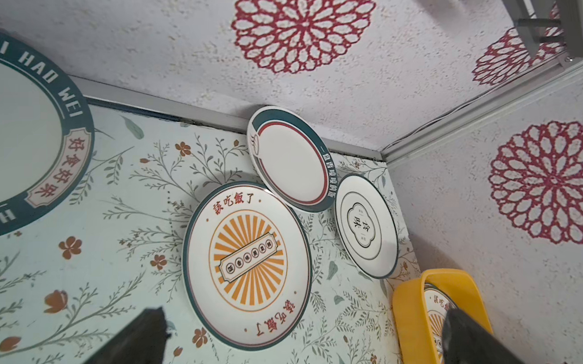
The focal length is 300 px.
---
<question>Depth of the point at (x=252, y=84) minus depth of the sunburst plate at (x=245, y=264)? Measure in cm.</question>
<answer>6.0cm.</answer>
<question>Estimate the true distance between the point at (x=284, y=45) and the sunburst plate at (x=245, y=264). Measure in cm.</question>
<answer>26.0cm.</answer>
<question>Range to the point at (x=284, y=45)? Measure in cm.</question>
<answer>36.7cm.</answer>
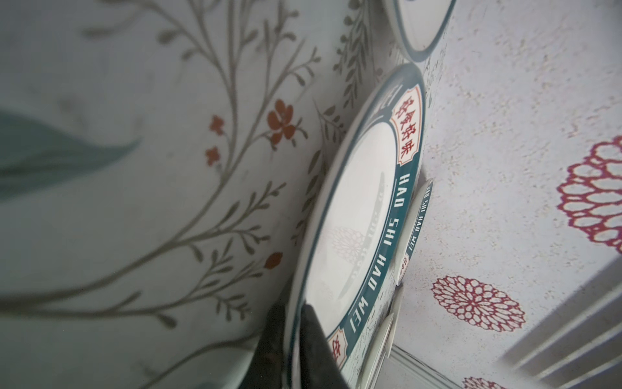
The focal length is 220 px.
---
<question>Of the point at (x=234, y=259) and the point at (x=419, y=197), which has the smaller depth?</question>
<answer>The point at (x=234, y=259).</answer>
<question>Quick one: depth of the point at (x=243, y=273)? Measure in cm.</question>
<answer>7.3cm.</answer>
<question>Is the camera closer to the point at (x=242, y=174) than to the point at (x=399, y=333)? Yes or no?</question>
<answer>Yes.</answer>
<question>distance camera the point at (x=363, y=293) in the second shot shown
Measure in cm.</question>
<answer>20.7cm.</answer>
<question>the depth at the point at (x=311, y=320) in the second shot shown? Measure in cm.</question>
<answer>7.9cm.</answer>
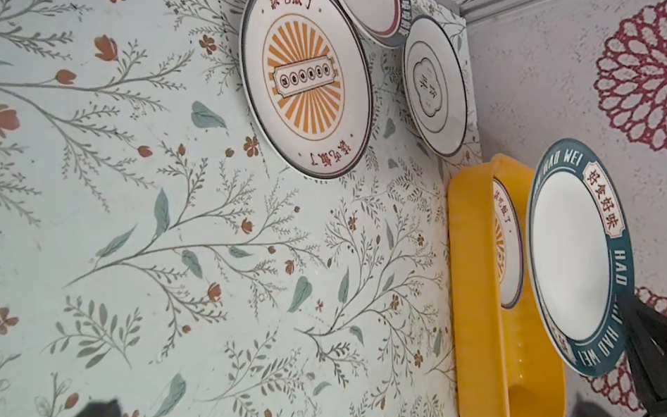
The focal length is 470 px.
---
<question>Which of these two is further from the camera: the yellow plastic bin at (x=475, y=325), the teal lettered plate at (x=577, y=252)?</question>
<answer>The yellow plastic bin.</answer>
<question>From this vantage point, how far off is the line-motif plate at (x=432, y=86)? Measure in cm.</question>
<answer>63.3cm.</answer>
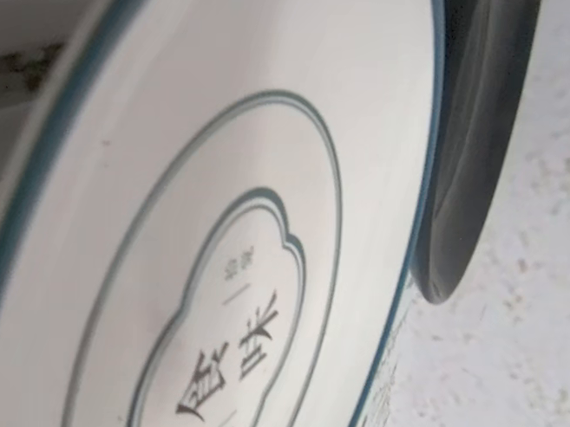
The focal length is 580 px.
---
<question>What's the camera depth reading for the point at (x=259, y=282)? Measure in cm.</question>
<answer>13.5cm.</answer>
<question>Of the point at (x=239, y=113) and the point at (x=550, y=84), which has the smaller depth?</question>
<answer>The point at (x=239, y=113).</answer>
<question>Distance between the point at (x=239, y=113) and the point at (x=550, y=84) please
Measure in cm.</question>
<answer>26.1cm.</answer>
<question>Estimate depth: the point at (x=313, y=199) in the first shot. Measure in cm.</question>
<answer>46.4cm.</answer>
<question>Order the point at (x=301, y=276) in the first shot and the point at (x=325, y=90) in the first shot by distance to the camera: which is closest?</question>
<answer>The point at (x=301, y=276) in the first shot.</answer>
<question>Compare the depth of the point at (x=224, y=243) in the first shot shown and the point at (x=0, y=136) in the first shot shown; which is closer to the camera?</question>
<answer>The point at (x=0, y=136) in the first shot shown.</answer>
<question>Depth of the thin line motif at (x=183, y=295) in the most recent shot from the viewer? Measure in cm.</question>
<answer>10.5cm.</answer>
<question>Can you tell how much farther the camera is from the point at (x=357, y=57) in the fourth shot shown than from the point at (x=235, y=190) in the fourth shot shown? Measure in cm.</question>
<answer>2.6cm.</answer>
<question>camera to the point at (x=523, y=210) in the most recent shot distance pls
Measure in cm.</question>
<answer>35.1cm.</answer>
